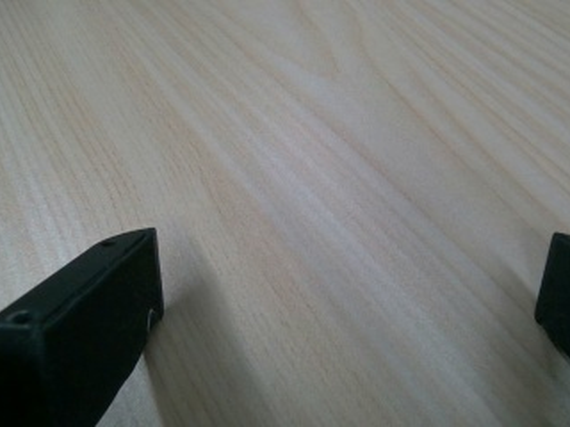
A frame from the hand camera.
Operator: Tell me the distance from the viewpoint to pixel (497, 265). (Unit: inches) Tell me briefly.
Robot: The depth at pixel (497, 265) is 3.9 in.
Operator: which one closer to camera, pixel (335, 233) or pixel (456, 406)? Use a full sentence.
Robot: Of pixel (456, 406) and pixel (335, 233), the one nearer the lens is pixel (456, 406).
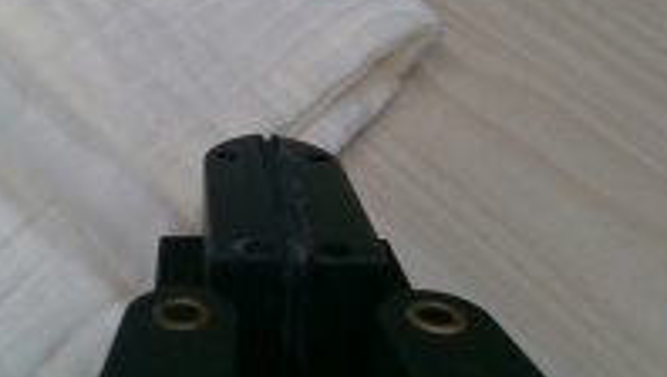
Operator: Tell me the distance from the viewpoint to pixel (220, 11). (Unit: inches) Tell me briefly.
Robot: The depth at pixel (220, 11) is 7.7 in.
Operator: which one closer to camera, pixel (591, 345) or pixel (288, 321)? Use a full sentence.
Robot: Of pixel (288, 321) and pixel (591, 345), the one nearer the lens is pixel (288, 321).
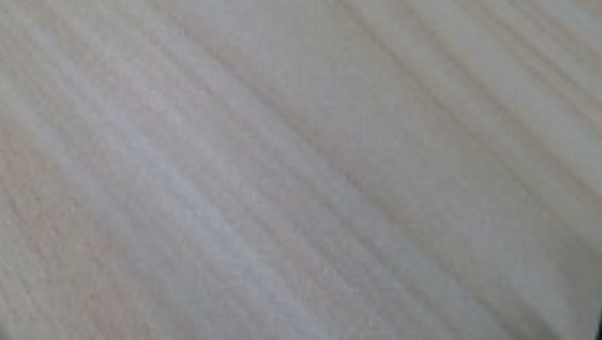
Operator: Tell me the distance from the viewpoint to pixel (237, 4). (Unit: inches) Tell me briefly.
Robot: The depth at pixel (237, 4) is 5.2 in.
